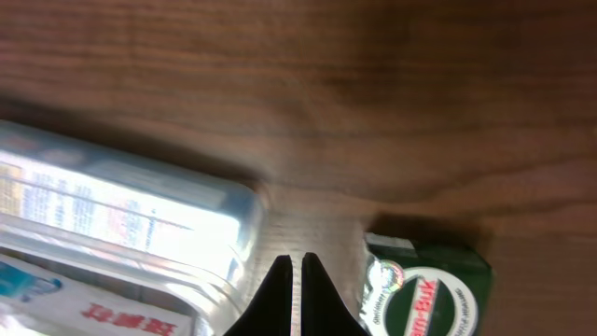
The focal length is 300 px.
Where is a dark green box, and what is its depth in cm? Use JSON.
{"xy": [427, 281], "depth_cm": 15.0}
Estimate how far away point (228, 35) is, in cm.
15.5
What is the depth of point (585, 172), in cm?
15.6
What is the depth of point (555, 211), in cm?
16.2
